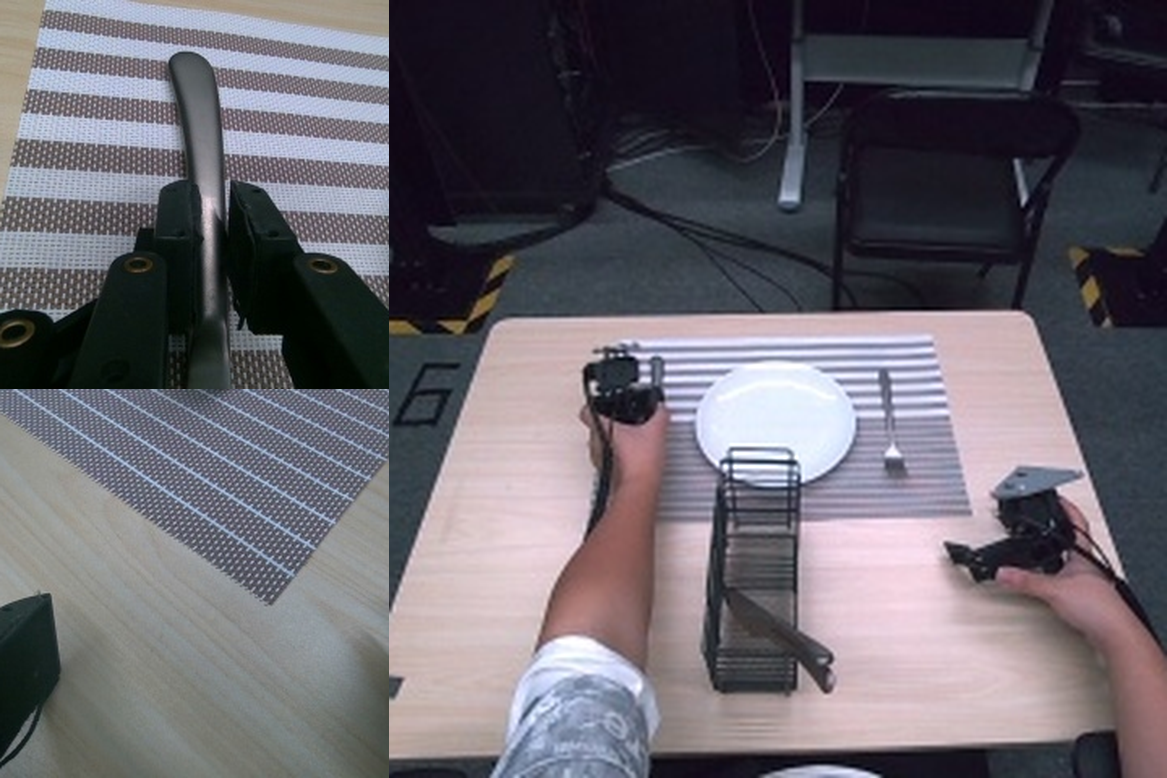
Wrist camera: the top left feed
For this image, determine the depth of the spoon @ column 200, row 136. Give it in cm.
11.2 cm
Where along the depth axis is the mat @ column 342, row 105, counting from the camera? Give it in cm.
15.8 cm
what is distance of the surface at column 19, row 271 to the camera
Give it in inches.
3.9 in
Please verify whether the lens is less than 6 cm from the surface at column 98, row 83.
no
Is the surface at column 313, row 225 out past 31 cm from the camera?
no
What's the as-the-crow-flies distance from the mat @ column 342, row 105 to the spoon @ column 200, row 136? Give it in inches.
3.2 in
